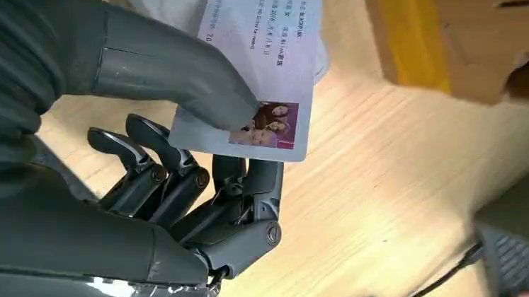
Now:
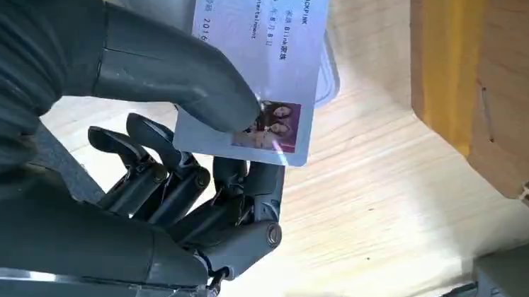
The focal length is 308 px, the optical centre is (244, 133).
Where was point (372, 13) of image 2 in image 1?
out of view
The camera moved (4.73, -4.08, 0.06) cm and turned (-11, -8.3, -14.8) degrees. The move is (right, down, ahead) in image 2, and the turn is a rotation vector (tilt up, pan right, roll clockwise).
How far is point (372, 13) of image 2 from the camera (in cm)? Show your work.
In image 1: out of view, so can't triangulate
Depth: about 19.6 cm
